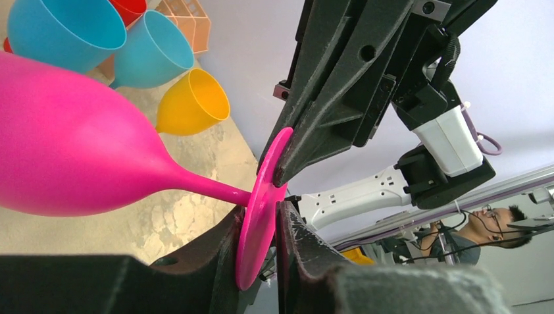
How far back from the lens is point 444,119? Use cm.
It's 32.1 cm away.

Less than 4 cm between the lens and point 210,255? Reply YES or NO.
NO

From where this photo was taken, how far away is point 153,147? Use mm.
Estimated at 137 mm.

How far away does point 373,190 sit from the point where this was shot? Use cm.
Depth: 48.8 cm.

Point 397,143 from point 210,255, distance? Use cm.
My estimate is 73.6 cm.

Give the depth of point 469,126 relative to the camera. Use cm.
The depth is 35.1 cm.

